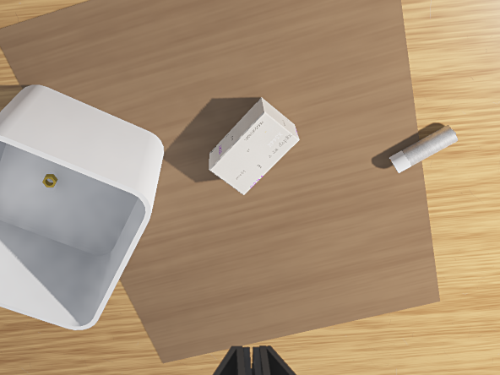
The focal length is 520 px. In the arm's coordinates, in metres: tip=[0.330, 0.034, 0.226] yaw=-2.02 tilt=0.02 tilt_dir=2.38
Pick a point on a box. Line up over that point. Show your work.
Box: pixel (252, 146)
Where the gripper would land: (231, 70)
Gap right in the image ≈ 0.016 m
Gap up in the image ≈ -0.047 m
Image right, in the arm's axes = (cos(yaw), sin(yaw)) = (cos(-2.02), sin(-2.02)) = (-0.434, -0.901)
Image up, in the arm's axes = (-sin(yaw), cos(yaw)) = (0.901, -0.434)
Move = gap right · image right + gap up · image up = 0.016 · (-0.434, -0.901) + (-0.047) · (0.901, -0.434) = (-0.049, 0.006) m
New position = tip + move = (0.330, 0.034) + (-0.049, 0.006) = (0.281, 0.040) m
Length of the move = √((-0.049)² + 0.006²) = 0.049 m
Lined up before the move (within 0.02 m)? 0.049 ≥ 0.02, so no
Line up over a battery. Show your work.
Battery: pixel (424, 149)
Where the gripper would land: (231, 70)
Gap right in the image ≈ 0.148 m
Gap up in the image ≈ -0.056 m
Image right, in the arm's axes = (cos(yaw), sin(yaw)) = (cos(-2.02), sin(-2.02)) = (-0.434, -0.901)
Image up, in the arm's axes = (-sin(yaw), cos(yaw)) = (0.901, -0.434)
Move = gap right · image right + gap up · image up = 0.148 · (-0.434, -0.901) + (-0.056) · (0.901, -0.434) = (-0.115, -0.109) m
New position = tip + move = (0.330, 0.034) + (-0.115, -0.109) = (0.215, -0.075) m
Length of the move = √((-0.115)² + (-0.109)²) = 0.158 m
Lined up before the move (within 0.02 m)? 0.158 ≥ 0.02, so no
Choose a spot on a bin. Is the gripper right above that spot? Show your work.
Bin: pixel (62, 225)
Where the gripper would land: (231, 70)
Gap right in the image ≈ -0.140 m
Gap up in the image ≈ -0.133 m
Image right, in the arm's axes = (cos(yaw), sin(yaw)) = (cos(-2.02), sin(-2.02)) = (-0.434, -0.901)
Image up, in the arm's axes = (-sin(yaw), cos(yaw)) = (0.901, -0.434)
Move = gap right · image right + gap up · image up = -0.140 · (-0.434, -0.901) + (-0.133) · (0.901, -0.434) = (-0.059, 0.184) m
New position = tip + move = (0.330, 0.034) + (-0.059, 0.184) = (0.271, 0.218) m
Length of the move = √((-0.059)² + 0.184²) = 0.193 m
Lined up (within 0.02 m)? 0.193 ≥ 0.02, so no
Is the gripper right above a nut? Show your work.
Nut: pixel (47, 182)
Where the gripper would land: (231, 70)
Gap right in the image ≈ -0.145 m
Gap up in the image ≈ -0.091 m
Image right, in the arm's axes = (cos(yaw), sin(yaw)) = (cos(-2.02), sin(-2.02)) = (-0.434, -0.901)
Image up, in the arm's axes = (-sin(yaw), cos(yaw)) = (0.901, -0.434)
Move = gap right · image right + gap up · image up = -0.145 · (-0.434, -0.901) + (-0.091) · (0.901, -0.434) = (-0.019, 0.170) m
New position = tip + move = (0.330, 0.034) + (-0.019, 0.170) = (0.311, 0.204) m
Length of the move = √((-0.019)² + 0.170²) = 0.171 m
Lined up (within 0.02 m)? 0.171 ≥ 0.02, so no
